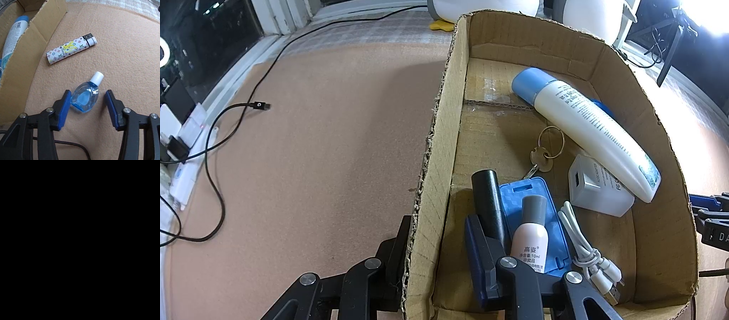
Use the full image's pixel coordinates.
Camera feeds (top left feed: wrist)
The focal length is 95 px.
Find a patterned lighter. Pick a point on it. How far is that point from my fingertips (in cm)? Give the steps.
Where the fingertips would meet: pixel (88, 94), depth ~ 12.9 cm
Patterned lighter: pixel (71, 50), depth ~ 13.8 cm
Ahead = object depth - fingertip depth = 13.8 - 12.9 = 0.9 cm
Right of the fingertips ~ -2.6 cm
Down from the fingertips ~ -6.3 cm
Total distance = sqrt(ahead**2 + right**2 + down**2) = sqrt(0.9**2 + (-2.6)**2 + (-6.3)**2) = 6.9 cm
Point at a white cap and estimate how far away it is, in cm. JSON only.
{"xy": [97, 78], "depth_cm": 12.1}
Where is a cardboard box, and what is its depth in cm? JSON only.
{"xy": [16, 72], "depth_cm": 9.4}
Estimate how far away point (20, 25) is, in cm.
13.0
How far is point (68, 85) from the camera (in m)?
0.133
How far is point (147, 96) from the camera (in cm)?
11.9
